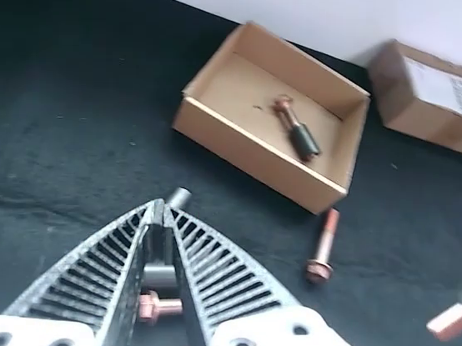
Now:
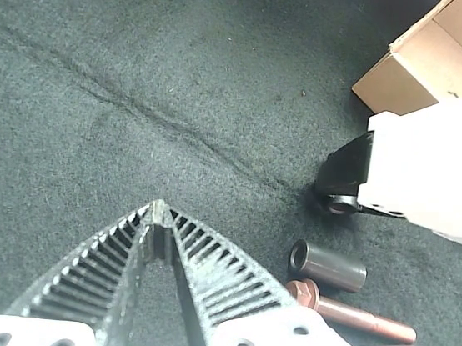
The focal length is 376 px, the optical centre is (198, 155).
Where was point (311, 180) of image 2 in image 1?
hidden
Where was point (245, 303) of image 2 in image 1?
on the gripper
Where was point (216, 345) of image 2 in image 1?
on the gripper
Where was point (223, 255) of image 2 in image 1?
on the gripper
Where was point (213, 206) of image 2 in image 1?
hidden
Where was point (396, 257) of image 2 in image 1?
hidden
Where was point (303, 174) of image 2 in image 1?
hidden
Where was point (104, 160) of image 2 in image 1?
out of view
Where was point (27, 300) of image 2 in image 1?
on the gripper
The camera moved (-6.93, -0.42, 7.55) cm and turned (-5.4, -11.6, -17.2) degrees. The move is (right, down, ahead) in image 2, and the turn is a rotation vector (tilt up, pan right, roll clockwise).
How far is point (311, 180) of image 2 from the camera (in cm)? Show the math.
Same point in image 1: hidden, so can't triangulate
Depth by eye ≈ 29.0 cm
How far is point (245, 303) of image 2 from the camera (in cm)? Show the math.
Same point in image 1: it moves with the camera, so can't triangulate
Depth by eye ≈ 8.8 cm
